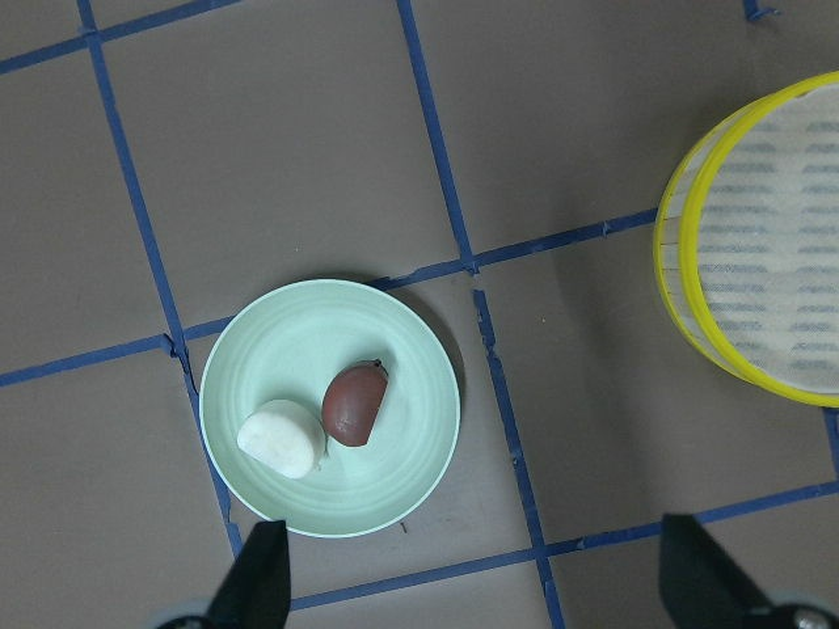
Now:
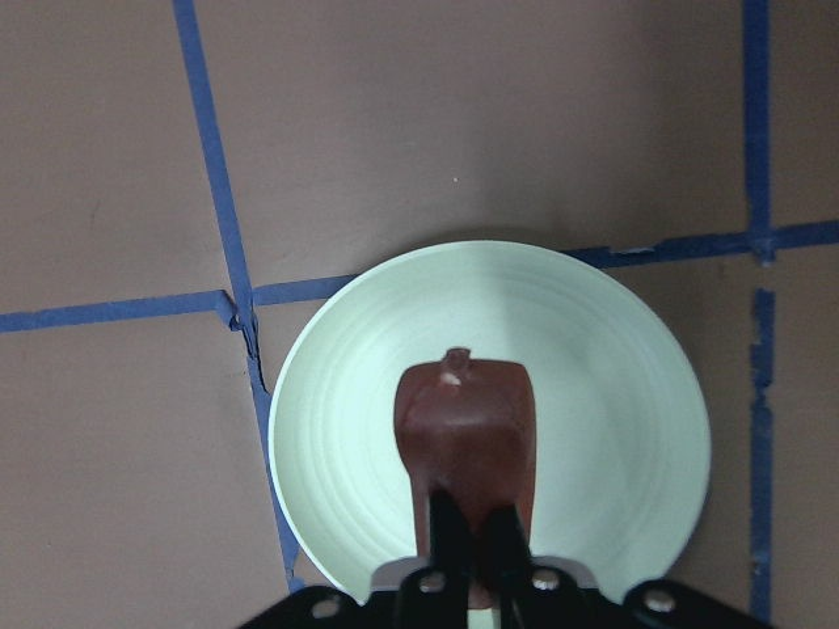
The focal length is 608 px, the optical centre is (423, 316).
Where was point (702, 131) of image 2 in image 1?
[426, 207]
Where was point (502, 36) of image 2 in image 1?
[310, 168]
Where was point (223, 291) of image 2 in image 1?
[164, 334]
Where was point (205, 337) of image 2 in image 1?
[155, 365]
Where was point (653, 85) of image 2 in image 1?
[395, 186]
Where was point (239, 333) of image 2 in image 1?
[177, 359]
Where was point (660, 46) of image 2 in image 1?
[395, 165]
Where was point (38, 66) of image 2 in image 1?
[40, 212]
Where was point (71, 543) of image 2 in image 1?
[72, 526]
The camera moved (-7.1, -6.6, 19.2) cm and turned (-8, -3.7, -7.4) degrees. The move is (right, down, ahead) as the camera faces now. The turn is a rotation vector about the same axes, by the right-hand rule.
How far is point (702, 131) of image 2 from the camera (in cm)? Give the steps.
In image 1: (426, 207)
Lens distortion: small
With the camera's turn undone = (426, 207) rotated by (8, 3.7, 7.4) degrees = (486, 120)
Shift in x = 486 - 702 = -216 px
Pixels from centre = 486 - 423 = 63 px
Depth = (focal length · move right - pixels from centre · move ahead) / shift = (608 · (-7.1) - 63 · 19.2) / (-216) = (-4316.8 - 1209.6) / (-216) = -5526.4 / (-216) = 25.6 cm
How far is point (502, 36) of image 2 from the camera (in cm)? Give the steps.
In image 1: (310, 168)
Lens distortion: small
With the camera's turn undone = (310, 168) rotated by (8, 3.7, 7.4) degrees = (372, 65)
Shift in x = 372 - 502 = -130 px
Pixels from centre = 372 - 423 = -51 px
Depth = (focal length · move right - pixels from centre · move ahead) / shift = (608 · (-7.1) - (-51) · 19.2) / (-130) = (-4316.8 - (-979.2)) / (-130) = -3337.6 / (-130) = 25.7 cm
